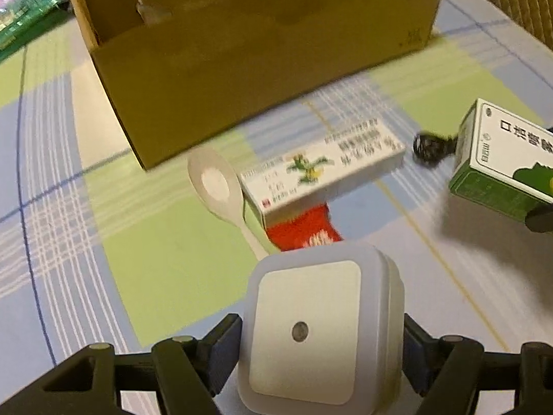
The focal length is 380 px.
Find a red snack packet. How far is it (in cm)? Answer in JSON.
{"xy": [309, 230], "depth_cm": 25.6}
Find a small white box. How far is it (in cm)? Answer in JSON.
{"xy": [289, 184], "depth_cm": 26.8}
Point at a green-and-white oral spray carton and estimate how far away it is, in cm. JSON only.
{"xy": [514, 165], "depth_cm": 19.3}
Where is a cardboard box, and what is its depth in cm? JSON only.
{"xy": [263, 24], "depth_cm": 24.8}
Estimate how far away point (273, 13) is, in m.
0.243
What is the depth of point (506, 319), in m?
0.254
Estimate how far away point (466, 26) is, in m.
0.437
